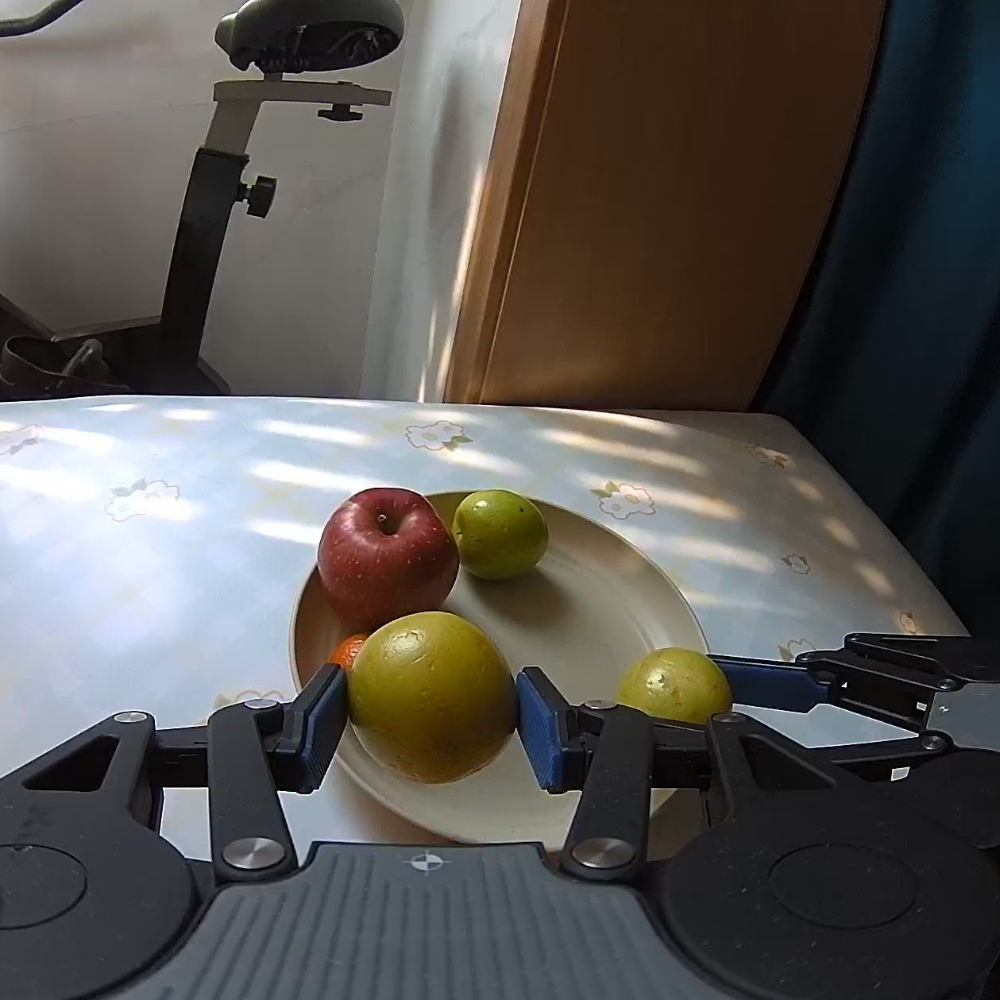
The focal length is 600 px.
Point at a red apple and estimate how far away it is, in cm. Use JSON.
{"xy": [388, 561], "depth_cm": 23.7}
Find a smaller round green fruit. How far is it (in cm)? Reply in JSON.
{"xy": [499, 528], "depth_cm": 28.7}
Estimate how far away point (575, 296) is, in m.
0.438
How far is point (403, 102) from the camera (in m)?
0.720
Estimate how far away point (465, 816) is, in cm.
20.9
